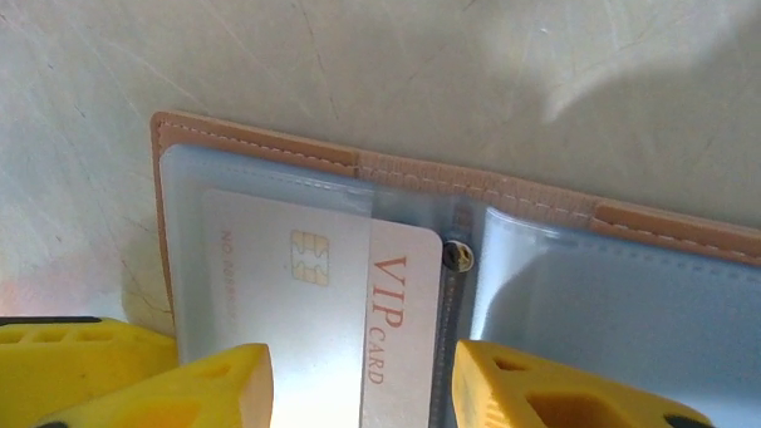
What left/right and up/down correction puts the card holder @ (656,319) dead ahead of the jaws?
1. 2.0 in left, 0.6 in up 2. 2.0 in right, 0.6 in up
2. 2.0 in right, 0.6 in up
Depth reading at the card holder @ (656,319)?
1. 3.3 in 2. 2.2 in
1. 3.3 in
